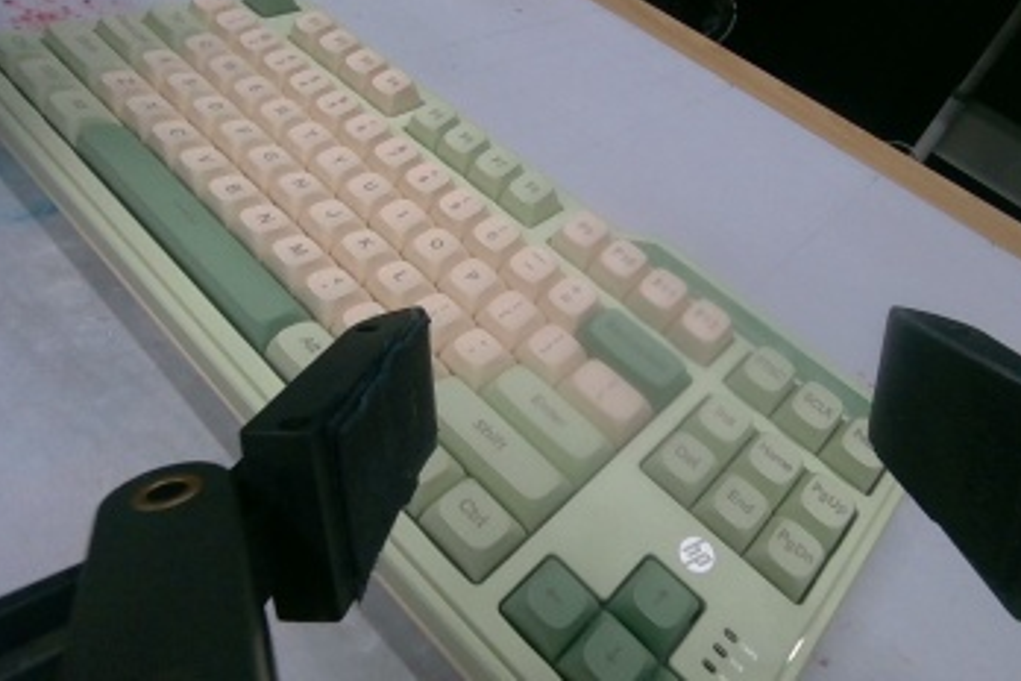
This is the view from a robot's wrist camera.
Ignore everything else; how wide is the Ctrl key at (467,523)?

0.022 m.

